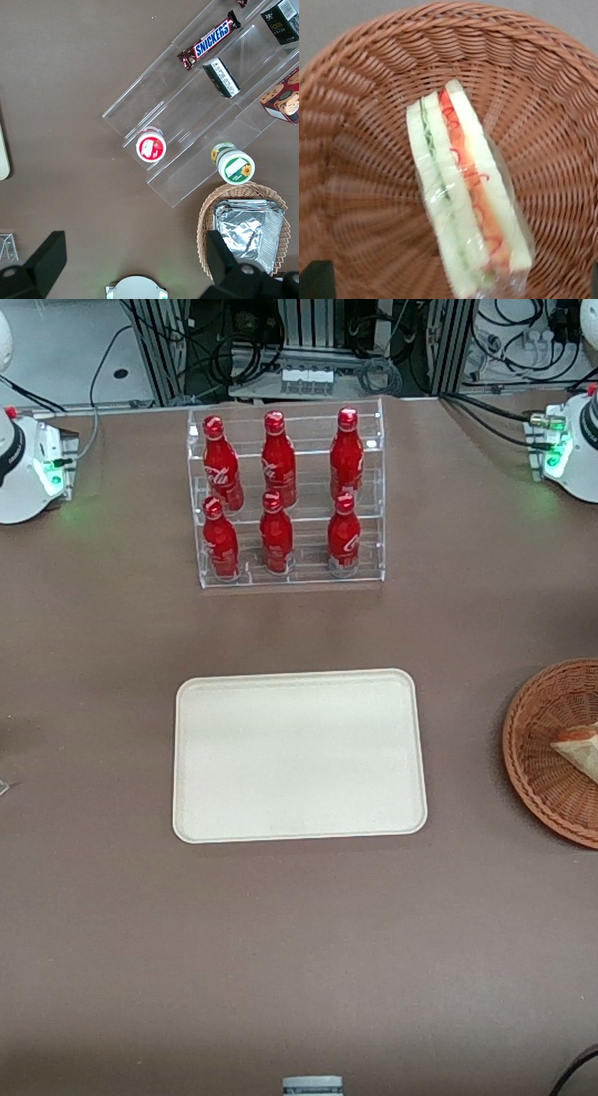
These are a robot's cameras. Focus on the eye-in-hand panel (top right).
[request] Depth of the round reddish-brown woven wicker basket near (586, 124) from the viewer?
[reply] 33.0 centimetres.
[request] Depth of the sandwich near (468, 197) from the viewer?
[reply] 26.7 centimetres.
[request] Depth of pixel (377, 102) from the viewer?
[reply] 35.2 centimetres.
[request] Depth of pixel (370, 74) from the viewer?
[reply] 33.4 centimetres.
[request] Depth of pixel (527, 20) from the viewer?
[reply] 29.0 centimetres.
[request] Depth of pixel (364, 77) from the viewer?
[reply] 33.5 centimetres.
